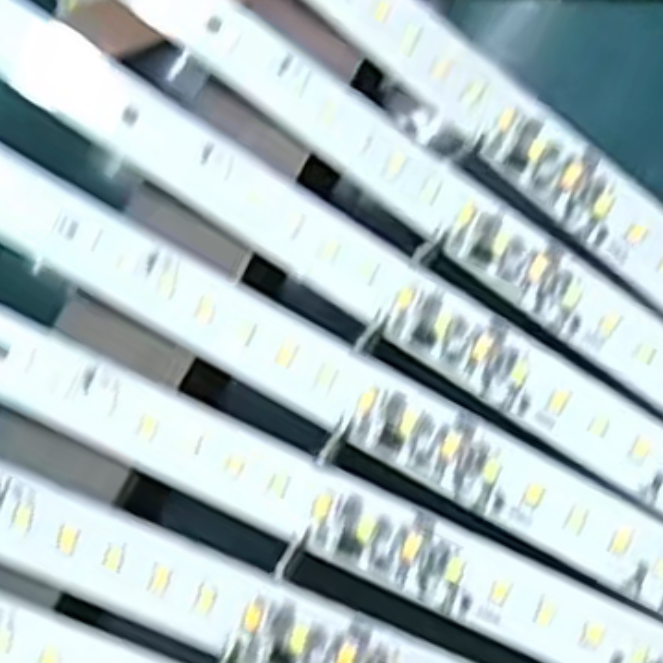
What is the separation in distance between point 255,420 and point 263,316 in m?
0.024

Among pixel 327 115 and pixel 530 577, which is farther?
pixel 327 115

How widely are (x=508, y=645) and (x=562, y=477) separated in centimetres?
3.9

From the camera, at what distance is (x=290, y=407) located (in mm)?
258

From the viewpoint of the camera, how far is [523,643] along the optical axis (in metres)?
0.242

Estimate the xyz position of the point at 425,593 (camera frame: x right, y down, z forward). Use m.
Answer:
(0.019, 0.053, 0.244)

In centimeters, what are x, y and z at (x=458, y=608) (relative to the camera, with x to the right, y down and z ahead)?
(2.6, 5.6, 24.3)

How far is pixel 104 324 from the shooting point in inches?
10.20

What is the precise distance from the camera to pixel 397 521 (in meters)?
0.249

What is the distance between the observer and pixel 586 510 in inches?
10.10

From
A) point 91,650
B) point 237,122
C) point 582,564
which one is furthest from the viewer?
point 237,122

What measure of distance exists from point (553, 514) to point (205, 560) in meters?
0.074

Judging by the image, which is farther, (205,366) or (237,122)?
(237,122)

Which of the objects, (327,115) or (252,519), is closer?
(252,519)

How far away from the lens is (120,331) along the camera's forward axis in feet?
0.851

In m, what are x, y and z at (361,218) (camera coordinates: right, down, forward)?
(0.006, -0.025, 0.279)

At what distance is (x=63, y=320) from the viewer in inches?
10.15

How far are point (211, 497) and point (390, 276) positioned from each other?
0.214 feet

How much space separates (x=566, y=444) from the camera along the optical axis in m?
0.262

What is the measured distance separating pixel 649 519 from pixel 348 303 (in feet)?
0.258

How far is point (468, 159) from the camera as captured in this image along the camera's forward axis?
29.3 centimetres

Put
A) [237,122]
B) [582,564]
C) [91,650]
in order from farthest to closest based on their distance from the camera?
[237,122] > [582,564] > [91,650]

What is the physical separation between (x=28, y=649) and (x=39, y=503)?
2.9cm
